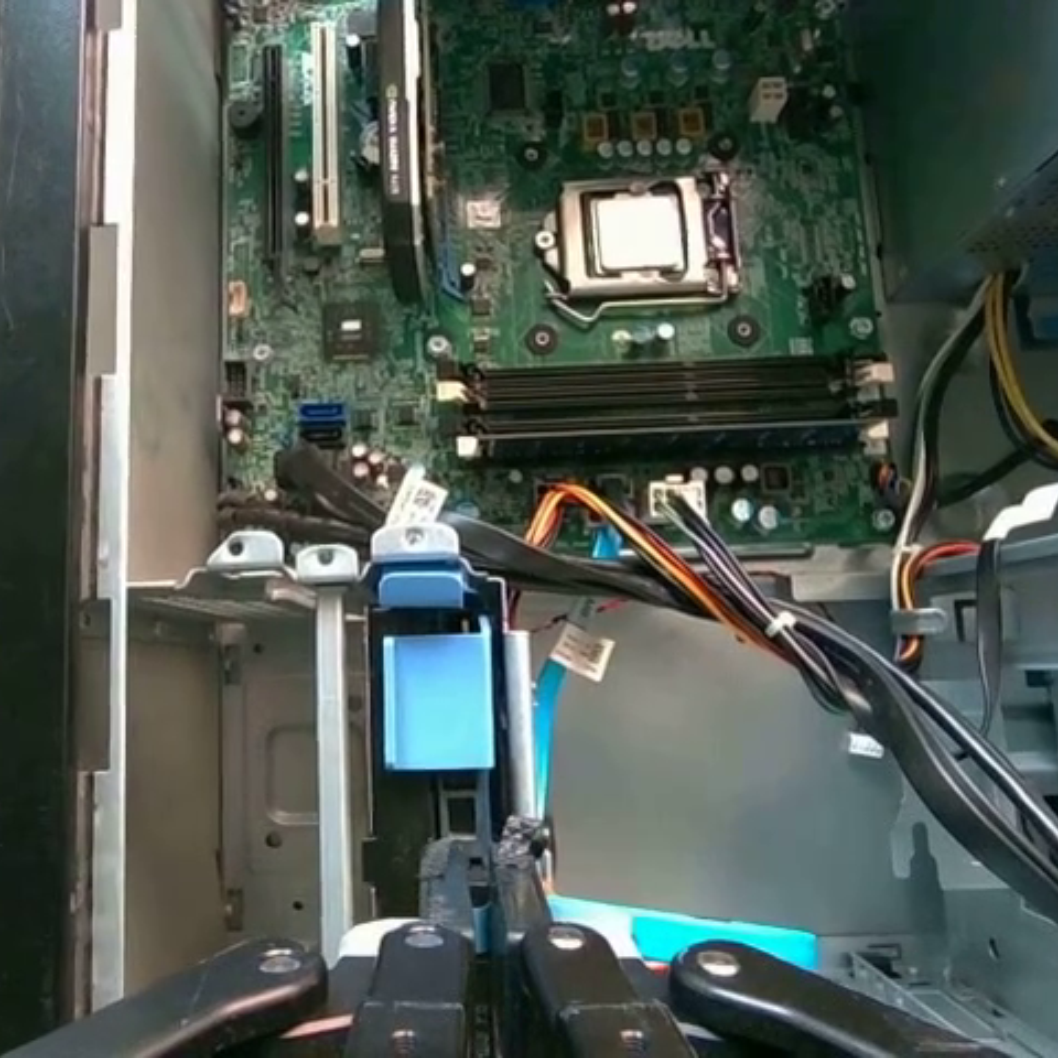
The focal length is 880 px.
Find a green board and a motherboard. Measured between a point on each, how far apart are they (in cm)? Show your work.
Green board: at (536, 76), depth ≈ 34.1 cm
Motherboard: at (545, 243), depth ≈ 33.0 cm
Offset across the image ≈ 7.0 cm
Depth offset = 34.1 − 33.0 = 1.1 cm
Total distance = √(offset across the image² + depth offset²) = √(7.0² + 1.1²) = 7.1 cm
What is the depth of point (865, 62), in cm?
33.7
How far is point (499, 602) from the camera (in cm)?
18.2
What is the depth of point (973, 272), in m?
0.31
